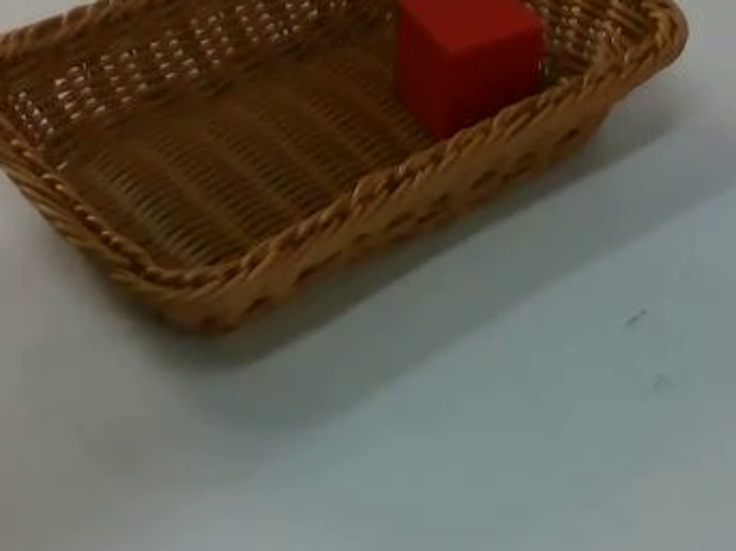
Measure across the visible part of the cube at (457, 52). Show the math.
Real size: about 7.3 cm
Edges: (396, 81), (536, 16)
Size in pixels = sqrt((536 - 396)^2 + (81 - 16)^2) = 154 px
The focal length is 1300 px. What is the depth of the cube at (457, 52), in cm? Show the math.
Depth = focal length * real size / size in pixels = 1300 * 7.3 / 154 = 61.6 cm
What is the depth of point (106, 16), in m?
0.595
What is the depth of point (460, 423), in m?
0.515
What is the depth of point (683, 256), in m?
0.578
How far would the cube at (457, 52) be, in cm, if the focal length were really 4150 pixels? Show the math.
Depth = focal length * real size / size in pixels = 4150 * 7.3 / 154 = 196.7 cm
